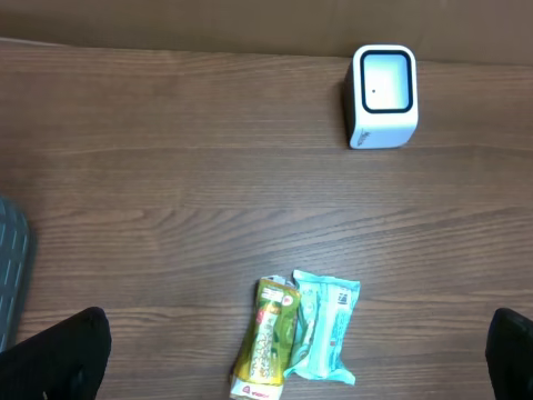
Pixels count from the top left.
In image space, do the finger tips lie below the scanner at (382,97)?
yes
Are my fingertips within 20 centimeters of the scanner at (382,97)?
no
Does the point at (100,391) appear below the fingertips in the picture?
yes
